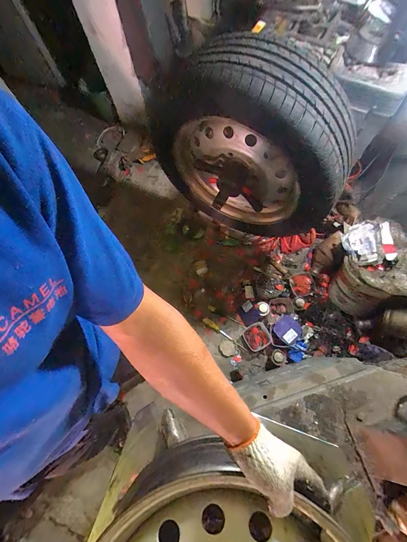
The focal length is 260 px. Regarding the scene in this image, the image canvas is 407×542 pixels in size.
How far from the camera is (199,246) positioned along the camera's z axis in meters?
1.490

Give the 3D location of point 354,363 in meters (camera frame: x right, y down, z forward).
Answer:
(0.484, 0.298, 0.850)

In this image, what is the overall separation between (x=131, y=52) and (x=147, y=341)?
4.361ft

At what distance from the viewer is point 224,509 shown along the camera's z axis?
0.374 metres

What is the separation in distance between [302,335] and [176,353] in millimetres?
1049

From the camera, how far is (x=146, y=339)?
1.136 feet

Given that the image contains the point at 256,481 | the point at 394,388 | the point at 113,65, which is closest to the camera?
the point at 256,481

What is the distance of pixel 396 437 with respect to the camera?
0.642m

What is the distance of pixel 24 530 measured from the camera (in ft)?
3.633

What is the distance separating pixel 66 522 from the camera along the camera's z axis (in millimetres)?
1117

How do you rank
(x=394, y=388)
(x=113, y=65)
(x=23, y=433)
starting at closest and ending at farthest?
(x=23, y=433) → (x=394, y=388) → (x=113, y=65)

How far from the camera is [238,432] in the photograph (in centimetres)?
35.8

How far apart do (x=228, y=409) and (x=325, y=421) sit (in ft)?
1.819

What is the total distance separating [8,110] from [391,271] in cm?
134.2

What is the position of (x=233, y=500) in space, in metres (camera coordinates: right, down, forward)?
(0.043, 0.333, 0.385)

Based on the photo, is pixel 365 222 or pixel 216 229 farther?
pixel 216 229

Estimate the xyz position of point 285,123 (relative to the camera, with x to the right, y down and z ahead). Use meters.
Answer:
(0.196, -0.351, 0.631)

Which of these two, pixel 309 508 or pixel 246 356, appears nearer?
pixel 309 508

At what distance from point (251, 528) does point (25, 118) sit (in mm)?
537

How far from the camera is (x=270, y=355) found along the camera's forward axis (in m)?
1.251

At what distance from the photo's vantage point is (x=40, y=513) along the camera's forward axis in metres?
1.125

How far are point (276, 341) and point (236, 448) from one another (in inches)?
37.37
